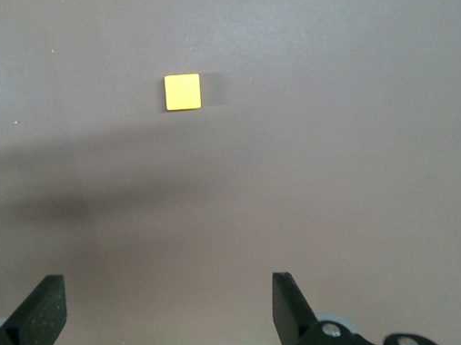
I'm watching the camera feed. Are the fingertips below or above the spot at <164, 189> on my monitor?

below

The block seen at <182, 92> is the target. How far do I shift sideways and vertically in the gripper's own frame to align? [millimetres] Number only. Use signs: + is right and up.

[-1, 105]

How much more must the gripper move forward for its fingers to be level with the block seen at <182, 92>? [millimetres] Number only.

384

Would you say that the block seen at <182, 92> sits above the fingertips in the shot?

yes

